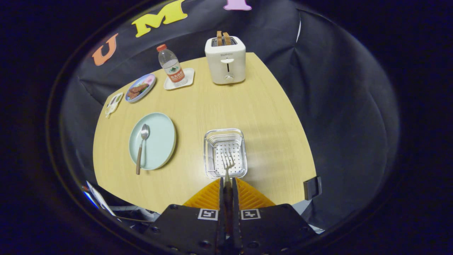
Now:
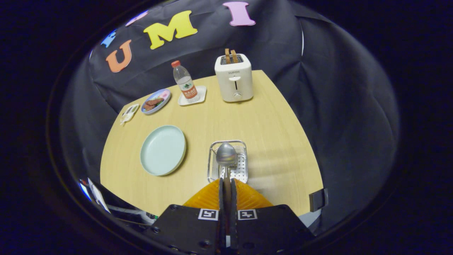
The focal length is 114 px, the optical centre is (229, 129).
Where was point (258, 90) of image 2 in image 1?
[250, 73]
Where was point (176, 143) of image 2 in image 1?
[165, 132]
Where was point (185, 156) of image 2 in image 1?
[176, 145]
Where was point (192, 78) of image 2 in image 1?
[179, 60]
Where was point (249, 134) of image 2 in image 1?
[242, 119]
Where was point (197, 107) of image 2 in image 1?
[184, 91]
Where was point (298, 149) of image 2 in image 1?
[292, 136]
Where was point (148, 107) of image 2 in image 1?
[132, 95]
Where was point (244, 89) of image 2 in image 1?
[236, 71]
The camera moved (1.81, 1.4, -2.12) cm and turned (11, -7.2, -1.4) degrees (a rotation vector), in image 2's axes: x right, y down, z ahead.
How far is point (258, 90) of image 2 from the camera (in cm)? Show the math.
Same point in image 1: (250, 73)
Lens distortion: too large to triangulate
Estimated depth ≈ 47.1 cm
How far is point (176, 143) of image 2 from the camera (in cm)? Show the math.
Same point in image 1: (165, 132)
Lens distortion: too large to triangulate
Estimated depth ≈ 35.8 cm
